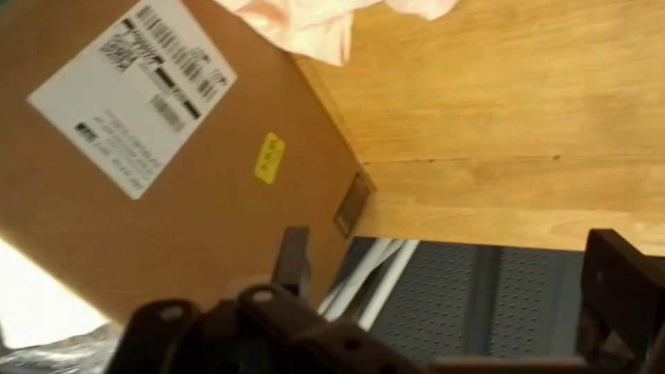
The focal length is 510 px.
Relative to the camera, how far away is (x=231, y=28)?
49.3cm

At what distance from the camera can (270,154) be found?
20.46 inches

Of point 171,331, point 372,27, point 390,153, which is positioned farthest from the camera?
point 390,153

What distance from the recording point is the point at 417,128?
21.84 inches

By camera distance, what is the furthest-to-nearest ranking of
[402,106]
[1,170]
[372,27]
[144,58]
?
[402,106], [372,27], [144,58], [1,170]

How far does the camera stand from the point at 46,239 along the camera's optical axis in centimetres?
35.0

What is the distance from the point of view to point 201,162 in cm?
45.0

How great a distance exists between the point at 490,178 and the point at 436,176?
65 mm

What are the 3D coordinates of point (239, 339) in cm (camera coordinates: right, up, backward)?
(-2.0, -3.3, -11.2)

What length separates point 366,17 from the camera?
18.73 inches

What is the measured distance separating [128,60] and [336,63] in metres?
0.20

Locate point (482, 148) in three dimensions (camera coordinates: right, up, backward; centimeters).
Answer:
(15.8, 4.1, -53.5)

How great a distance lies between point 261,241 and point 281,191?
0.188 ft

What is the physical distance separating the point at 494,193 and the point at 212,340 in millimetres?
517

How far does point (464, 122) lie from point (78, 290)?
374 mm

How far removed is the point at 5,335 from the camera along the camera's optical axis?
1.766 ft

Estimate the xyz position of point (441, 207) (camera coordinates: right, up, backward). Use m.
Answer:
(0.138, -0.025, -0.641)

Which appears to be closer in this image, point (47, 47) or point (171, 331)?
point (171, 331)

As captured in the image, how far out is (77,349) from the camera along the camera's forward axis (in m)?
0.55

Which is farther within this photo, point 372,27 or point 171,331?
point 372,27

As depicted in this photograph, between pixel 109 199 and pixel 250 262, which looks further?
pixel 250 262

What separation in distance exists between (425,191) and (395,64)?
0.618 feet

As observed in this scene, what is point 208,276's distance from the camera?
44.7cm
